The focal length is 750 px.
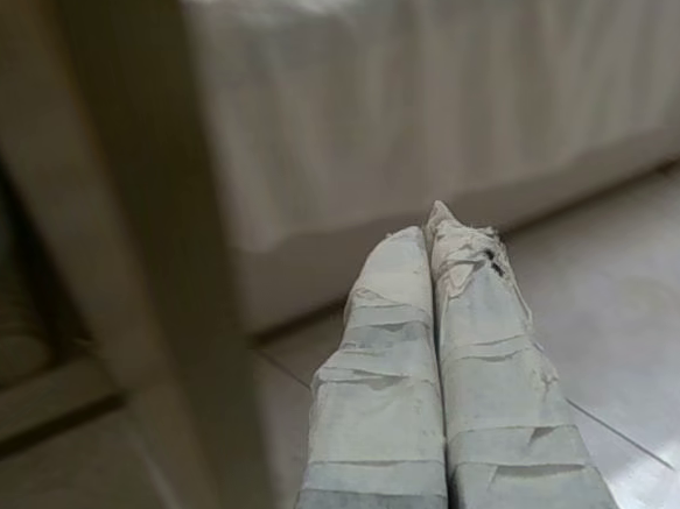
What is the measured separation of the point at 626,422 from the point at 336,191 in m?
0.475

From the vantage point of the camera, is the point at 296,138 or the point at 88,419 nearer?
the point at 296,138

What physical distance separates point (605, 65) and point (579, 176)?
0.711 ft

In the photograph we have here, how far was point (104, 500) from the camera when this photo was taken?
0.862 meters

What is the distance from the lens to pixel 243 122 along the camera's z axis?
0.679 metres

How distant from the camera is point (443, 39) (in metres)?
0.718

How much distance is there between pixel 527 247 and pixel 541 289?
0.249 feet

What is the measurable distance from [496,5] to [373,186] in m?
0.222

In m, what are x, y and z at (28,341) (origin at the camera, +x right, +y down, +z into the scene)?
(-0.340, 0.096, 0.825)

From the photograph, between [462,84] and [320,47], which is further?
[462,84]

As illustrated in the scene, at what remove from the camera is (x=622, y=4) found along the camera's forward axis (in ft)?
2.612

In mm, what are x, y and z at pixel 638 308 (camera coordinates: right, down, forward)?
(420, 76, 1032)

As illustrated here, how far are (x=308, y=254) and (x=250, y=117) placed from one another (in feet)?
0.749

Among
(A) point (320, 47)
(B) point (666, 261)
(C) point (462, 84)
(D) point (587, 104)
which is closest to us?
(A) point (320, 47)

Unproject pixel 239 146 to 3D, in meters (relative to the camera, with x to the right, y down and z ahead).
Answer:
(-0.091, -0.098, 0.692)

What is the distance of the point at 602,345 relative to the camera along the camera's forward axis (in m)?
0.993

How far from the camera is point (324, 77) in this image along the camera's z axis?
686mm

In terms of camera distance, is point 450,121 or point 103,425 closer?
point 450,121

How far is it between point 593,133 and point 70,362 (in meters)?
0.687

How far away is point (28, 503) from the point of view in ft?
2.821

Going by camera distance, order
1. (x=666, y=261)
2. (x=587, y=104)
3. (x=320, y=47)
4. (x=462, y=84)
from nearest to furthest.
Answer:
(x=320, y=47) → (x=462, y=84) → (x=587, y=104) → (x=666, y=261)

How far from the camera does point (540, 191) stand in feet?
3.349

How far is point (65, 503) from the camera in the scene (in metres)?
0.859
